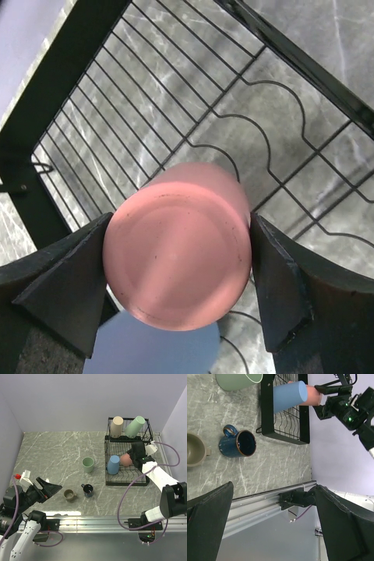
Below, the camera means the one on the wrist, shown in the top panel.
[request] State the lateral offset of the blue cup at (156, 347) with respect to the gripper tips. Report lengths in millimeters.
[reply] 18 left
